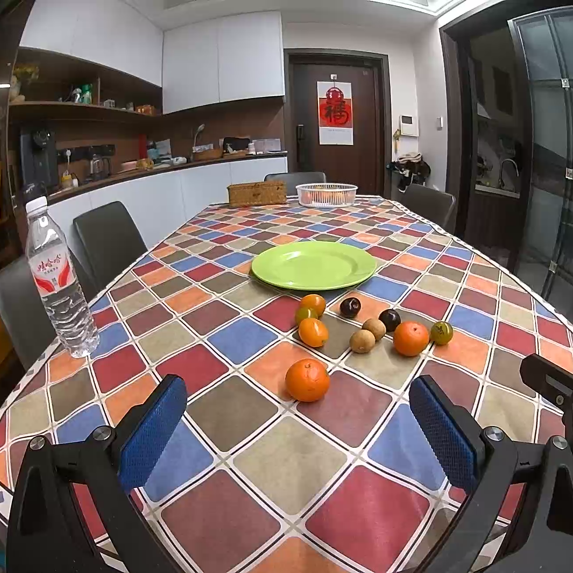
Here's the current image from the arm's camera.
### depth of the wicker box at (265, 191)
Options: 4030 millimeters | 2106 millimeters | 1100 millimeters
1100 millimeters

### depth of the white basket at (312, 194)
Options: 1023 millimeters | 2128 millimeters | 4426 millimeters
1023 millimeters

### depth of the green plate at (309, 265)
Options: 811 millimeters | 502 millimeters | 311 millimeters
502 millimeters

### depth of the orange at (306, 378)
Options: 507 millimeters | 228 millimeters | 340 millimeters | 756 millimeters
228 millimeters

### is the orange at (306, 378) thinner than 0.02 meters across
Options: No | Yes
No

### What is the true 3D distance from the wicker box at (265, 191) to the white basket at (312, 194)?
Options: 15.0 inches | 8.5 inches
8.5 inches

